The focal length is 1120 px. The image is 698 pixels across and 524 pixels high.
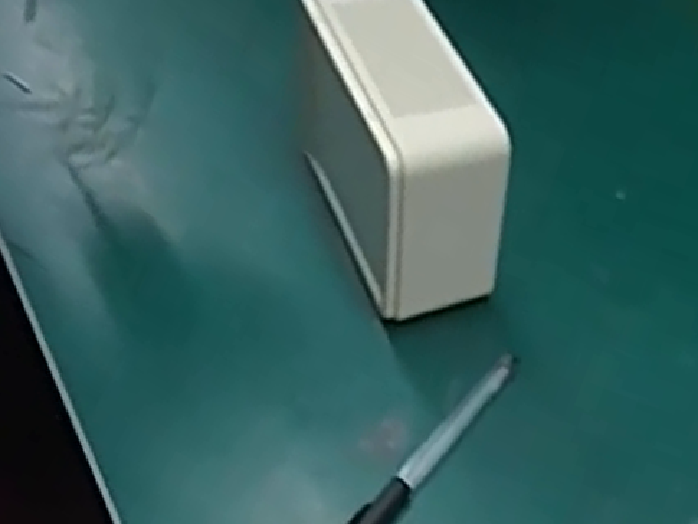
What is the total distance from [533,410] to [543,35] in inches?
12.75

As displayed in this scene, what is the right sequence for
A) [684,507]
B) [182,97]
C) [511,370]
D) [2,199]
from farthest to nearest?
[182,97] → [2,199] → [511,370] → [684,507]

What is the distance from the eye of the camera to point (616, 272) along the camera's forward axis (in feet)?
1.728

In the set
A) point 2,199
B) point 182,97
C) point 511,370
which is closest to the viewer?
point 511,370

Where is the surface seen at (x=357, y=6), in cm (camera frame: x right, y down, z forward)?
(0.4, -12.0, 52.6)

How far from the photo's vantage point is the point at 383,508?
0.454 meters

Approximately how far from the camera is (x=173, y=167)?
24.57 inches

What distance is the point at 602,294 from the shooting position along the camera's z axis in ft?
1.701

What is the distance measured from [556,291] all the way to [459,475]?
107mm

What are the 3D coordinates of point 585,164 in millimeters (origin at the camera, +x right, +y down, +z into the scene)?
(127, -52, 598)

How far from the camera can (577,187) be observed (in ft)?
1.899

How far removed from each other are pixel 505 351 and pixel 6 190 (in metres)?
0.278

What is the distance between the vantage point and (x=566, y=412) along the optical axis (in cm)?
48.0

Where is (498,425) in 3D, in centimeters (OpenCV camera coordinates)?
(6.4, 7.0, 47.9)

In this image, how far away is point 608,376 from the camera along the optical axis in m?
0.488

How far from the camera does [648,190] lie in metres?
0.583

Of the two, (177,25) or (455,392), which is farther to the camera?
(177,25)

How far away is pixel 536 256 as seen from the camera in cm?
53.5

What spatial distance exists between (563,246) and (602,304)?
3.9 cm

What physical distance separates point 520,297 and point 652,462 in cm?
10.1

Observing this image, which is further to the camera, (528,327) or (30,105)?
(30,105)

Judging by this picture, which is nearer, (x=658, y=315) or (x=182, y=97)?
(x=658, y=315)

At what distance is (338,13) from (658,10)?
30.7 cm
